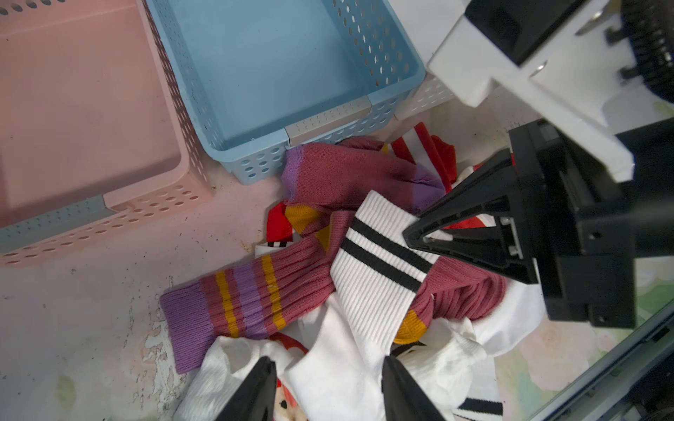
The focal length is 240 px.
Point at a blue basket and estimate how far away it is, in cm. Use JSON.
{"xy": [291, 72], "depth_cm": 29.7}
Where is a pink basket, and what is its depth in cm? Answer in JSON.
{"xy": [97, 130], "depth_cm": 26.4}
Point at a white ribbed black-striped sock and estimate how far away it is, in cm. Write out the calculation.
Location: (377, 271)
Edge pixels: (333, 264), (411, 302)
Apparent size = √((411 - 333)² + (302 - 264)²) = 87 px
True size ≈ 7.0 cm
Depth = focal length · true size / apparent size = 240 · 7.0 / 87 = 19.3 cm
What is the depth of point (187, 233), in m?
0.26
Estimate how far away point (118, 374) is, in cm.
22.5
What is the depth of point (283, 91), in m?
0.29
